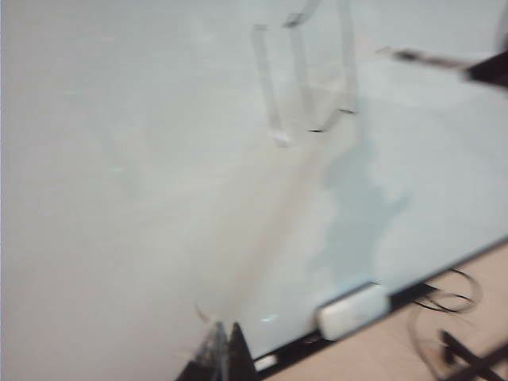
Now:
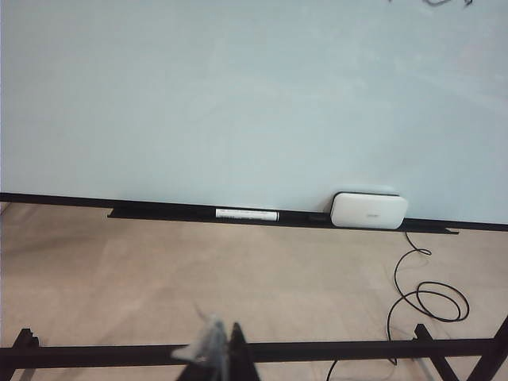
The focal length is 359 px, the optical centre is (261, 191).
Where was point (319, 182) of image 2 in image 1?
[297, 309]
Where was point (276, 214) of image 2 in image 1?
[274, 357]
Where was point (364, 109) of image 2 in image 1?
[307, 235]
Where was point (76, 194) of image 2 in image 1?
out of view
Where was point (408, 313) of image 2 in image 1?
[425, 316]
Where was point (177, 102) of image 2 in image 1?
[130, 322]
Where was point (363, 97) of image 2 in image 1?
[301, 228]
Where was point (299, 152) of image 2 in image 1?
[266, 296]
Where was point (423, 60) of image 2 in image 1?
[339, 175]
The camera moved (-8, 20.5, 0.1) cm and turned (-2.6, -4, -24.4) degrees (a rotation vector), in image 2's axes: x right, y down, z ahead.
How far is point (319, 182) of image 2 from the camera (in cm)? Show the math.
In image 1: (297, 309)
Lens distortion: small
Without the rotation = (297, 309) rotated by (2.6, 4, 24.4) degrees = (273, 302)
Parallax in y = 302 - 182 = 120 px
Pixels from centre = 302 - 191 = 111 px
Depth = (focal length * move down - pixels from centre * move ahead) / parallax = (359 * 20.5 - 111 * 0.1) / 120 = (7359.5 - 11.1) / 120 = 7348.4 / 120 = 61.2 cm
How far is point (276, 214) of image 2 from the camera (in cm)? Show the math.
In image 1: (274, 357)
Lens distortion: small
Without the rotation = (274, 357) rotated by (2.6, 4, 24.4) degrees = (233, 334)
Parallax in y = 334 - 214 = 120 px
Pixels from centre = 334 - 191 = 143 px
Depth = (focal length * move down - pixels from centre * move ahead) / parallax = (359 * 20.5 - 143 * 0.1) / 120 = (7359.5 - 14.3) / 120 = 7345.2 / 120 = 61.2 cm
